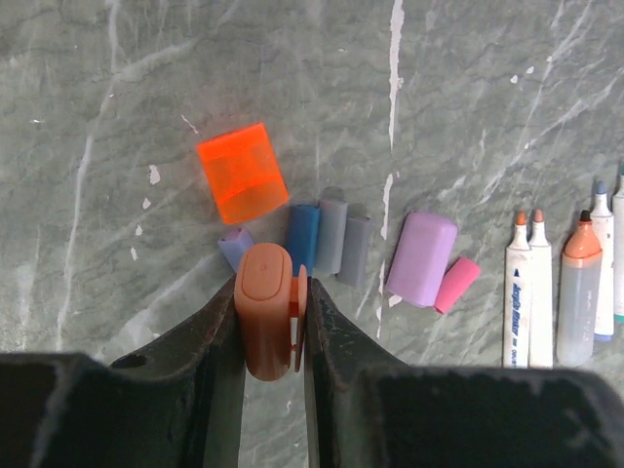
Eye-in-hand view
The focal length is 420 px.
How far apart sideways are the gripper tips and the peach-orange cap at column 238, row 160, and in what direction, in inches? Reply in plain English.
Answer: 0.6 in to the left, roughly.
how far sideways is the pink cap at column 465, row 270 from the tool tip
[inches] Reply in plain English.
Answer: From here, 3.6 in to the right.
Forward distance along the gripper's axis, fingertips to the pink cap at column 465, row 270, in inches? Reply in plain English.
Answer: 1.6 in or so.
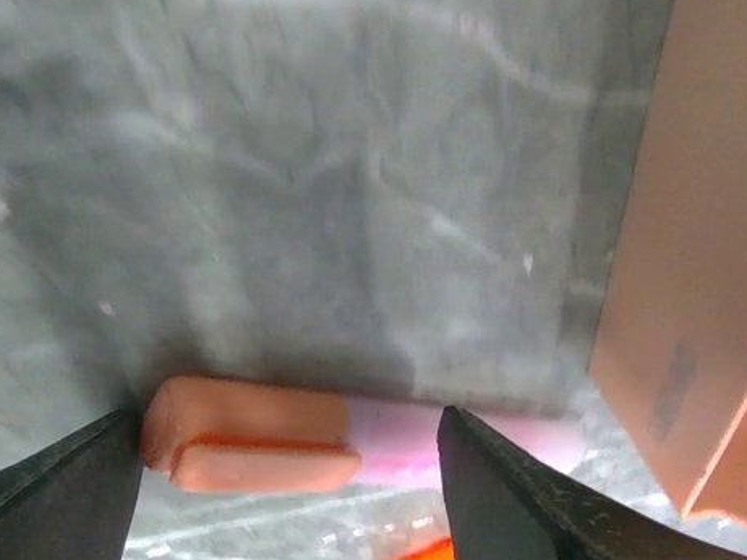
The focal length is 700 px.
How far apart sideways are the gripper tips and the pink pen at column 240, row 437, and in what direction, in inches? Reply in plain English.
Answer: 0.3 in to the left, roughly.
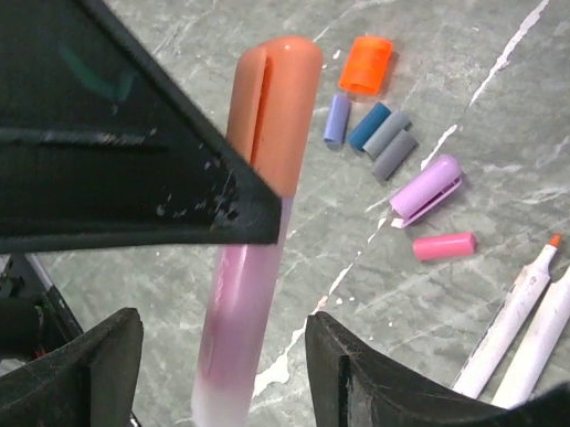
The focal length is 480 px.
How far apart sideways are the gripper tips and the pink cap at column 452, row 245, and in what direction, in inches? Reply in plain English.
Answer: 4.7 in to the right, roughly.
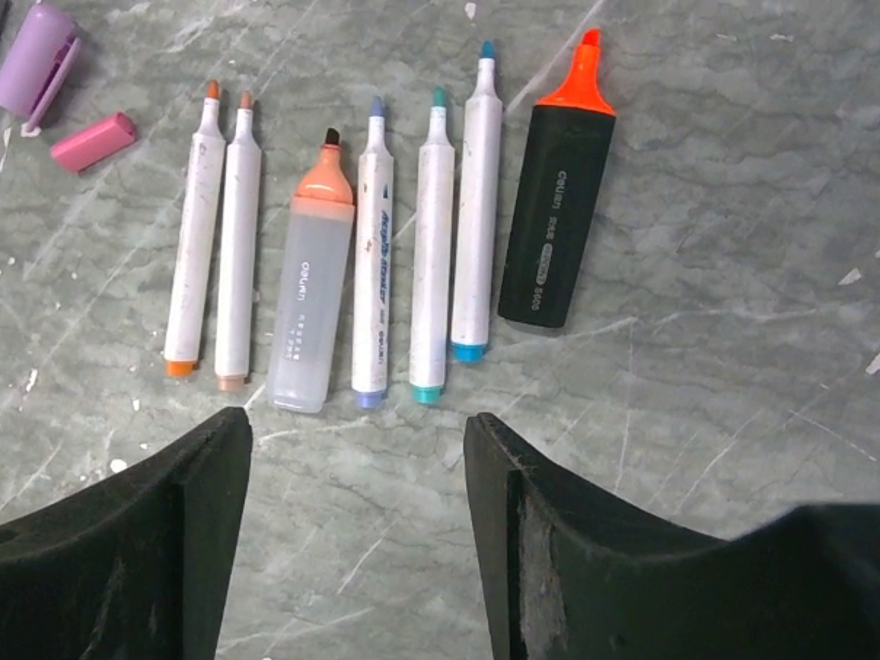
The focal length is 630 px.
How far apart sideways are the gripper tips and the purple cap at column 45, row 47, and in what direction, in inches? Reply in plain English.
Answer: 4.6 in to the left, roughly.
